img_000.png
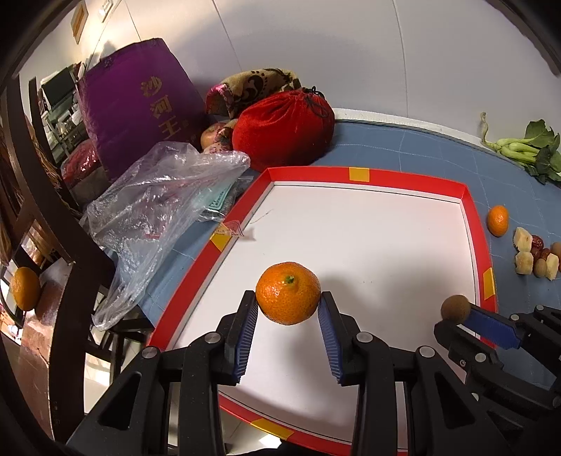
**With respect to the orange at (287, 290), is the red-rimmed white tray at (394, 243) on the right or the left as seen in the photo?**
Right

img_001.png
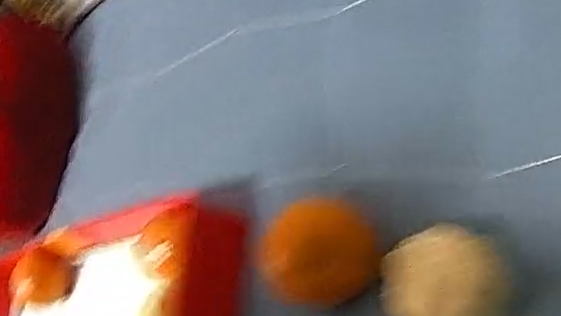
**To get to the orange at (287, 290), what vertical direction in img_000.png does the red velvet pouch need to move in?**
Down

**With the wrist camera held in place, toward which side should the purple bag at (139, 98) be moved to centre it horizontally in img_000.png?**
Right

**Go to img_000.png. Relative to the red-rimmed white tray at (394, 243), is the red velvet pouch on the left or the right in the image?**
Left

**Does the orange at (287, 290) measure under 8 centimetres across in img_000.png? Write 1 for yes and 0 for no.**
1

